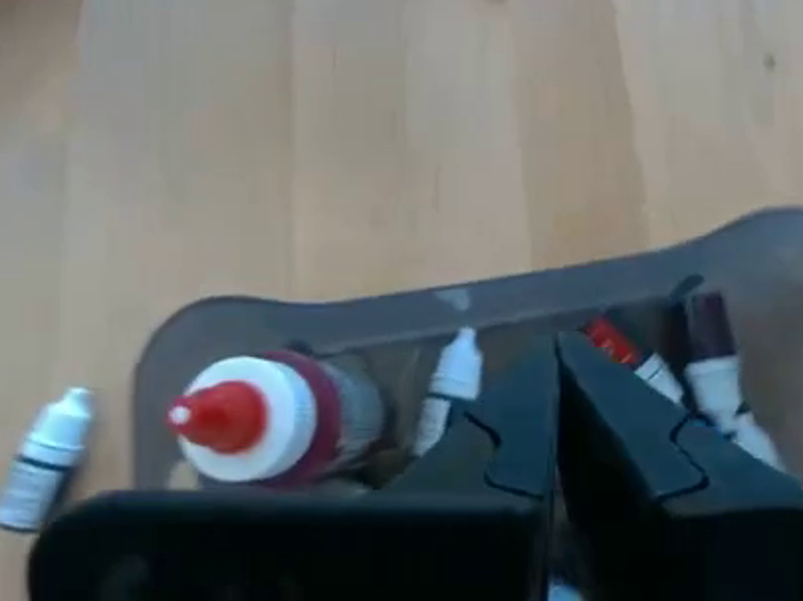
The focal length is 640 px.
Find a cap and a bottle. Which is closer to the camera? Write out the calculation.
Cap: pixel (219, 415), depth ≈ 13.3 cm
Bottle: pixel (52, 451), depth ≈ 22.5 cm
Depths: 13.3 < 22.5
Closer to the camera: cap
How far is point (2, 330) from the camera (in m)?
0.252
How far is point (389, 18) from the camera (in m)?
0.289
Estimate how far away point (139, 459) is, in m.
0.240
